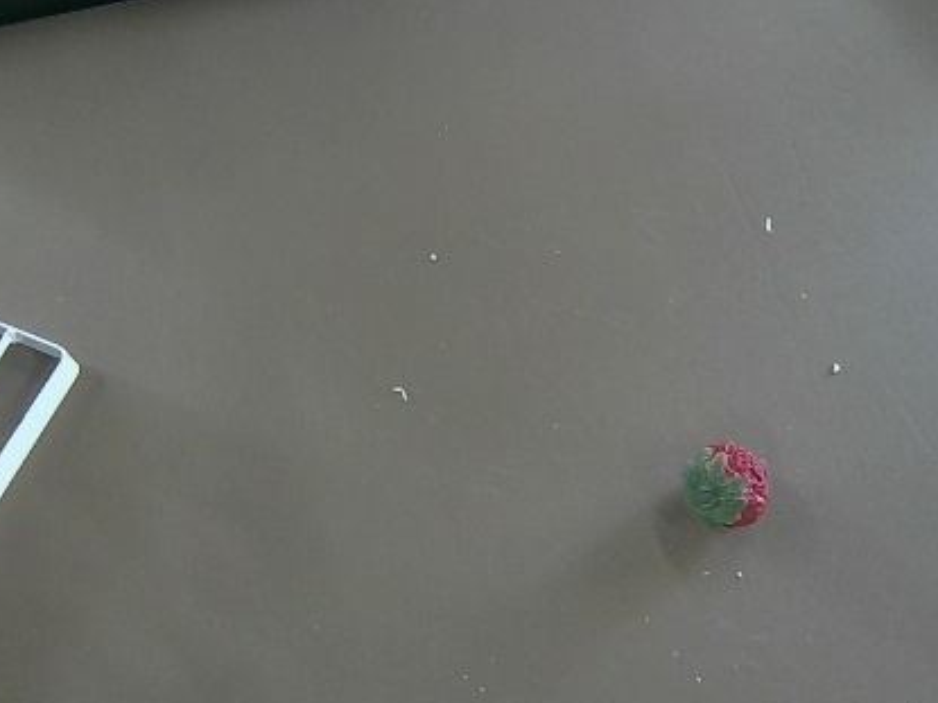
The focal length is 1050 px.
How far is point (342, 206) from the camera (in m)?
0.46
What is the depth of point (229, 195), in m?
0.46
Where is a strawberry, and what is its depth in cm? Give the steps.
Location: (726, 480)
Edges: (685, 485), (767, 485)
Size in the image = 767 − 685 = 82 px
Real size ≈ 2.9 cm
Distance = focal length × real size / size in the image = 1050 × 2.9 / 82 = 37.1 cm
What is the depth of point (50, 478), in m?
0.40
